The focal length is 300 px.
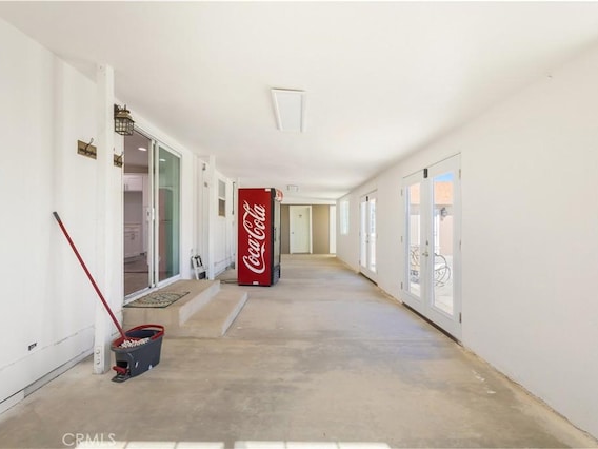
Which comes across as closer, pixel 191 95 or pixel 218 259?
pixel 191 95

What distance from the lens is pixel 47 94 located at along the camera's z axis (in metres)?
2.17

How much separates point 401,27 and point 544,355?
93.2 inches

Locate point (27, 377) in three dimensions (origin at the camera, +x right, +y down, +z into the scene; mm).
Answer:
(-1850, 1045, 2011)

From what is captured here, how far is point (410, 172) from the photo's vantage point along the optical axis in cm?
466

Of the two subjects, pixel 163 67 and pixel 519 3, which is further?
pixel 163 67

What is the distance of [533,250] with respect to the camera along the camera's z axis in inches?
88.8

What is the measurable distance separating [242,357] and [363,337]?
1.37m

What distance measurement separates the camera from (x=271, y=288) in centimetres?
597

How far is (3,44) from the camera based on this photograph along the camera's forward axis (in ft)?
5.98

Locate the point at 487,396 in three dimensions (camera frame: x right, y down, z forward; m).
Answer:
(1.36, 1.24, 2.19)

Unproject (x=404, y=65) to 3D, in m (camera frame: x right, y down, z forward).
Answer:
(0.75, -1.13, 2.15)

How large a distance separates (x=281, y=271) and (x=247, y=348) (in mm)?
5314

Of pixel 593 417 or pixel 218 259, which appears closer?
pixel 593 417

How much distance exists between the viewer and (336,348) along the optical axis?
3027mm

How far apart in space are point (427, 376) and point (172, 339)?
246 centimetres

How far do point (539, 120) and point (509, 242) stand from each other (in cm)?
95

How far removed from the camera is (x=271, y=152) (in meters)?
4.77

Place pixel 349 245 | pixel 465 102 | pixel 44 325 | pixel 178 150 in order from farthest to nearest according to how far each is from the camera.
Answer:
pixel 349 245
pixel 178 150
pixel 465 102
pixel 44 325

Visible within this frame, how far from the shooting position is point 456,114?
2943 mm

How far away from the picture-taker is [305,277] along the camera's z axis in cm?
731

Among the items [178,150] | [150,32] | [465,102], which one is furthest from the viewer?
[178,150]

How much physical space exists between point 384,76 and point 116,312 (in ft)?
10.5
